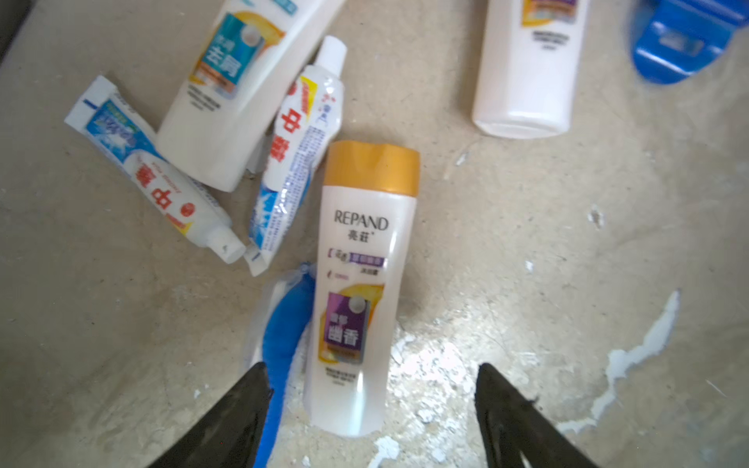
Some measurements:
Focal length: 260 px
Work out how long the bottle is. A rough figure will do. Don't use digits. twelve centimetres
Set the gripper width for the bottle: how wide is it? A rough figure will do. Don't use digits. four centimetres
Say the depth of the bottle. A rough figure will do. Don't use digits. eleven centimetres
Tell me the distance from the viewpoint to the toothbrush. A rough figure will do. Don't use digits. twelve centimetres
